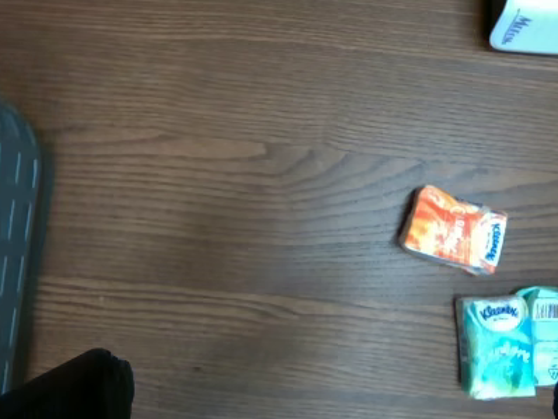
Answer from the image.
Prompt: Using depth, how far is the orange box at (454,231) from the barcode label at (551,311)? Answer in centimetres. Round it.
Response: 10 cm

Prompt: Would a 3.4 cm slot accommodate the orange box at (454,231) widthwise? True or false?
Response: false

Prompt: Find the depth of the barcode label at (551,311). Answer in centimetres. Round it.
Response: 36 cm

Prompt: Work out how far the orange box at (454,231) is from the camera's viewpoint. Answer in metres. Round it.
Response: 0.35 m

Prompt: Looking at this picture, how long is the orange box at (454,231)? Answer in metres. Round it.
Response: 0.07 m

